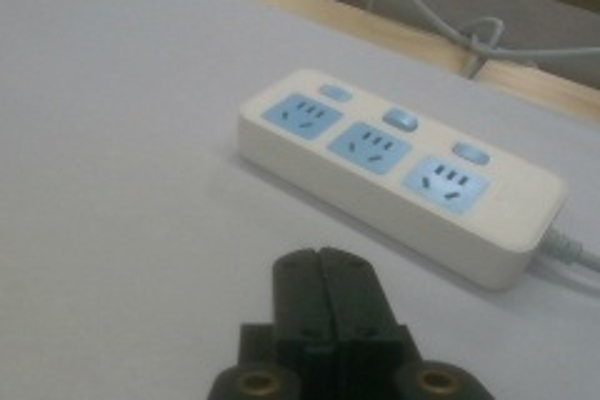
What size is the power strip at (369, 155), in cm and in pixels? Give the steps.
True size ≈ 16.4 cm
Opposite edges: (253, 97), (539, 241)
Size in the image = √((539 − 253)² + (241 − 97)²) = 320 px
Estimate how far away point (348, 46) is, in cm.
41.8
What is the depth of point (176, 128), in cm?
32.8
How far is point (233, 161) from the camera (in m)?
0.311
